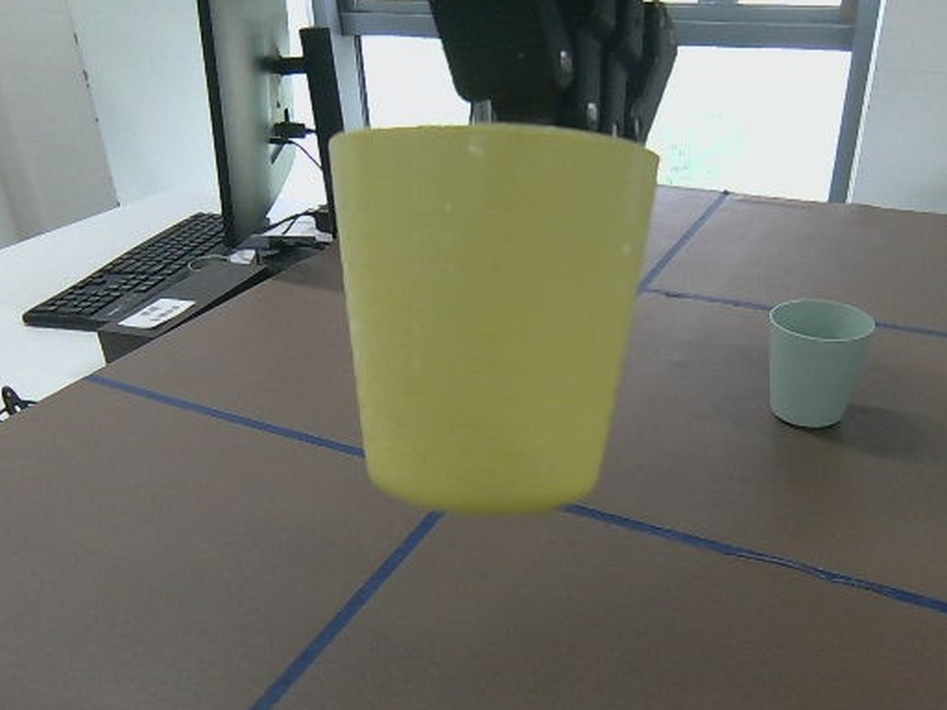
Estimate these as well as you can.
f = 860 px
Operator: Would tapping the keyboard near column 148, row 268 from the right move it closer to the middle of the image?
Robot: no
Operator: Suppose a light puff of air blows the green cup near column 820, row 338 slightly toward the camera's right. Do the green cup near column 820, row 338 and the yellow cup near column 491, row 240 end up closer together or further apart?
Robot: further apart
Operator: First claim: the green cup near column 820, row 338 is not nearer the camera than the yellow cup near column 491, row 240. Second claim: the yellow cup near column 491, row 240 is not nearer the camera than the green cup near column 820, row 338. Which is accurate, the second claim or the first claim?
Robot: the first claim
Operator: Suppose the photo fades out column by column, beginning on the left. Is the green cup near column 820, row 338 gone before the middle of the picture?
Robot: no
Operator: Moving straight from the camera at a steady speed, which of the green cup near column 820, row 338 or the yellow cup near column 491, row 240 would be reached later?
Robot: the green cup
